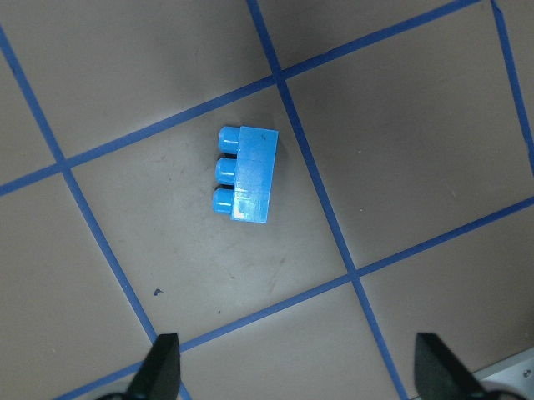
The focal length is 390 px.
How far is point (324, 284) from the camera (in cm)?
47.1
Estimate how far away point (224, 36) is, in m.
0.393
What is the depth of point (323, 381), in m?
0.504
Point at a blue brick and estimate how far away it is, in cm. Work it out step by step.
Location: (248, 175)
Opposite edges: (237, 220), (250, 126)
Apparent size = √((250 − 237)² + (220 − 126)²) = 95 px
Actual size ≈ 9.7 cm
Depth = focal length × actual size / apparent size = 390 × 9.7 / 95 = 39.8 cm
